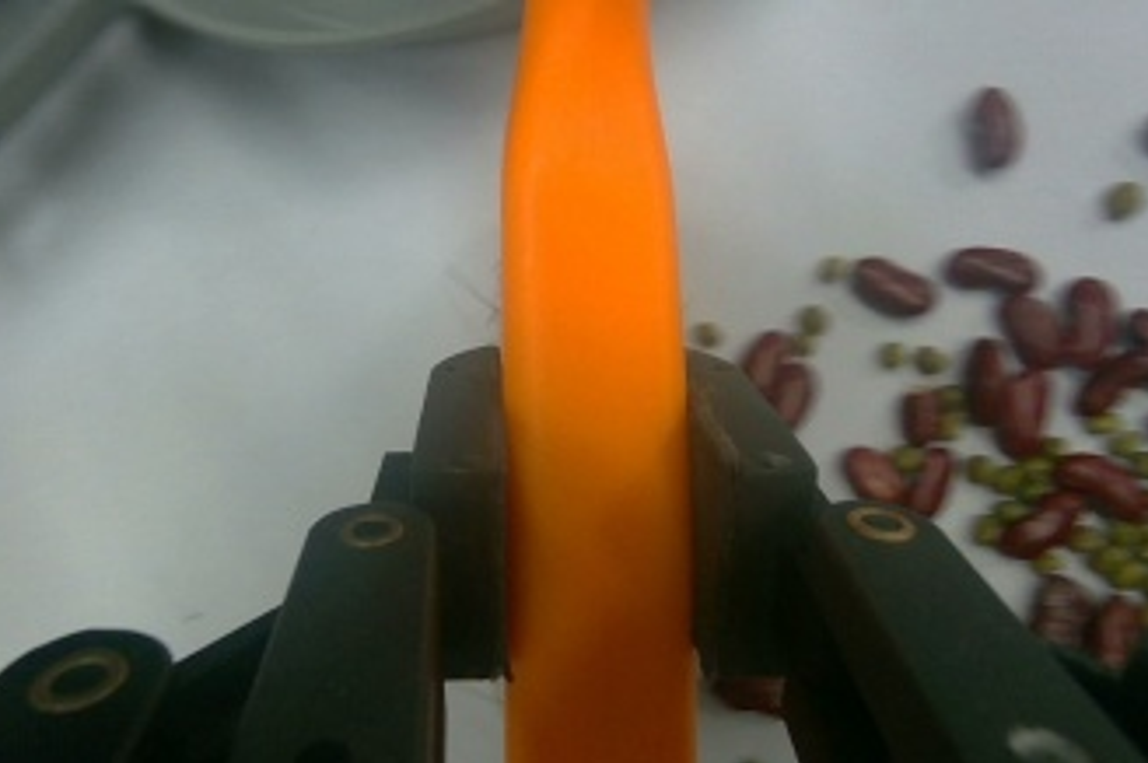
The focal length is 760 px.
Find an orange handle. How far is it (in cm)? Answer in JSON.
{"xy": [600, 708], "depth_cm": 8.3}
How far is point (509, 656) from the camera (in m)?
0.083
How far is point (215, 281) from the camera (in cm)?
18.1
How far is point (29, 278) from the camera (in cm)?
19.3
